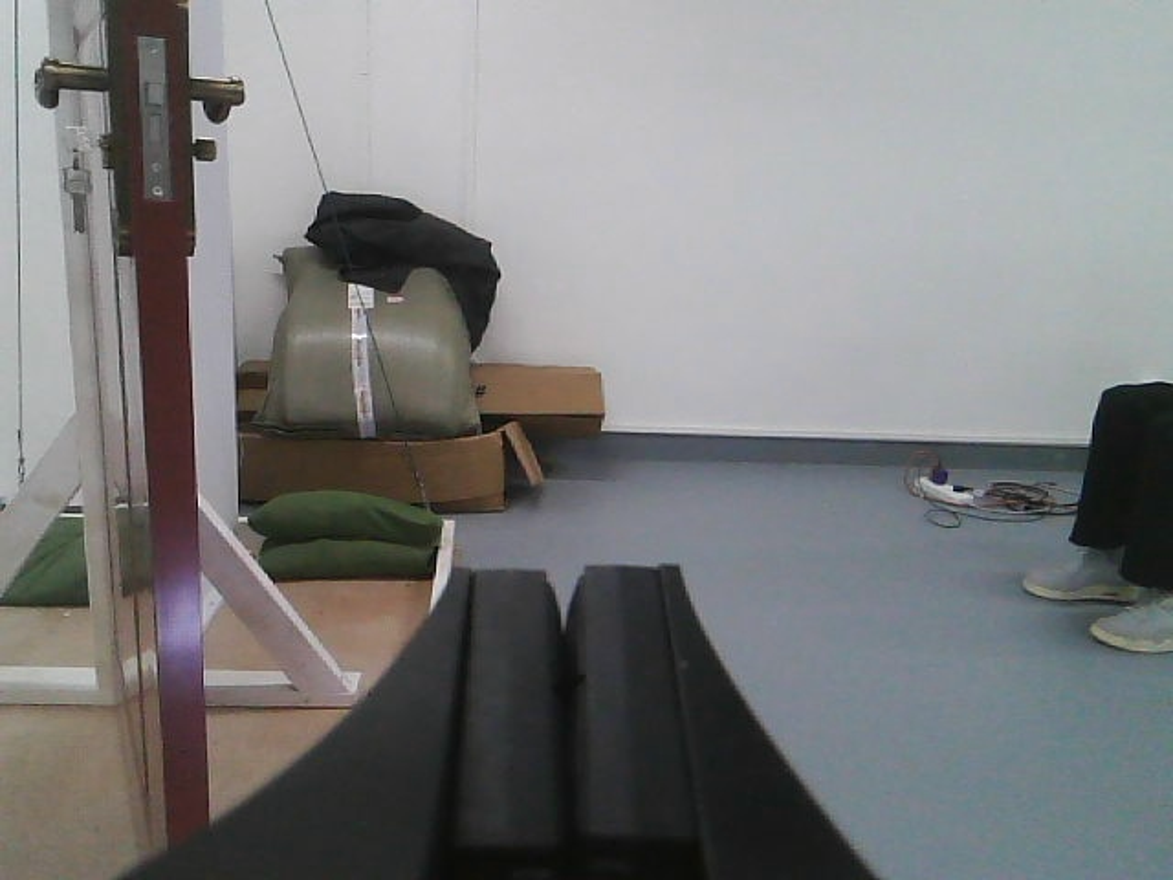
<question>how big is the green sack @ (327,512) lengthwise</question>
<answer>0.45 m</answer>
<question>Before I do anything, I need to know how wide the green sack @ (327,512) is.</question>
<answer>0.11 m</answer>
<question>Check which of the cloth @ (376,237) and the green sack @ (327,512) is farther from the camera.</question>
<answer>the cloth</answer>
